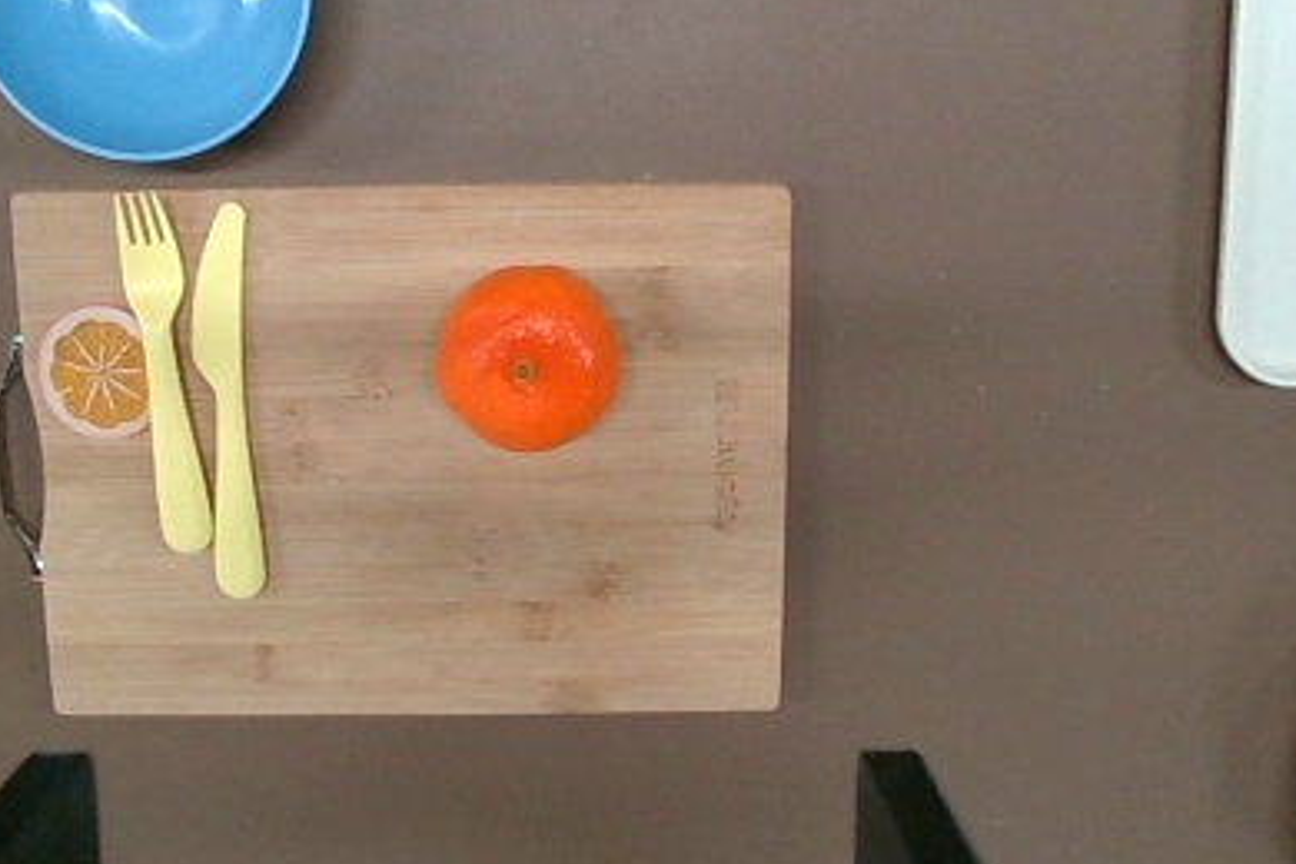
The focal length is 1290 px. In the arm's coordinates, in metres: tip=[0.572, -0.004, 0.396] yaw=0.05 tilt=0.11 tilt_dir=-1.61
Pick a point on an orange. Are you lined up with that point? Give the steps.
Orange: pixel (533, 353)
Spot straight below the gripper: (544, 274)
Gap right in the image: about -0.004 m
Gap up in the image: about -0.025 m
Image right, in the arm's axes = (cos(yaw), sin(yaw)) = (cos(0.05), sin(0.05)) = (0.999, 0.050)
Image up, in the arm's axes = (-sin(yaw), cos(yaw)) = (-0.050, 0.999)
Move = gap right * image right + gap up * image up = -0.004 * (0.999, 0.050) + (-0.025) * (-0.050, 0.999) = (-0.003, -0.025) m
Target = tip + move = (0.572, -0.004) + (-0.003, -0.025) = (0.569, -0.029) m
Distance to move = sqrt((-0.003)^2 + (-0.025)^2) = 0.025 m
Lined up (within 0.02 m)? 0.025 >= 0.02, so no
